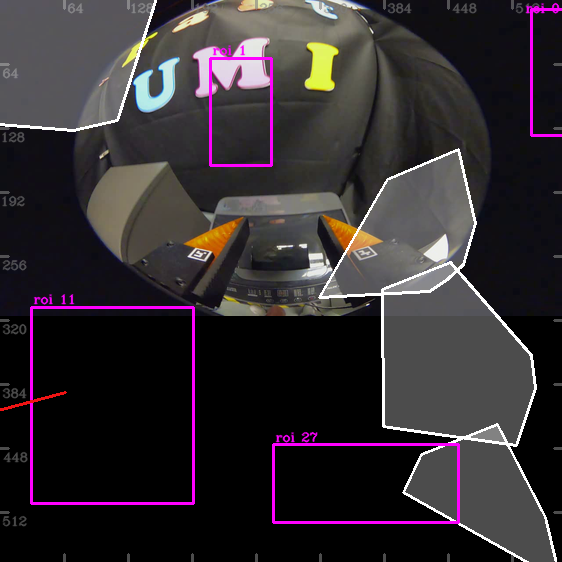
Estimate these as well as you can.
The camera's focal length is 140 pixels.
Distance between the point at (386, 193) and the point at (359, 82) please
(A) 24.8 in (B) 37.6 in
A
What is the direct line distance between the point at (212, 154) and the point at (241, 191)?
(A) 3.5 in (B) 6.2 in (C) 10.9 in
C
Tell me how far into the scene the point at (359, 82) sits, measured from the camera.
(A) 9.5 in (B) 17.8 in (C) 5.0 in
B
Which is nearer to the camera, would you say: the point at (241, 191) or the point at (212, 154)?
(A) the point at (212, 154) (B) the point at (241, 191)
A
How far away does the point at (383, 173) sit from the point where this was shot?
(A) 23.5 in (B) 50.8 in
A
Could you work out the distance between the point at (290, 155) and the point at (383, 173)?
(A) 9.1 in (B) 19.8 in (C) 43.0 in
B
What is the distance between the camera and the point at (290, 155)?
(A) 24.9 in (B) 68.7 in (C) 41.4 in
A
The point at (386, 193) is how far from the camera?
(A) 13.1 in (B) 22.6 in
B
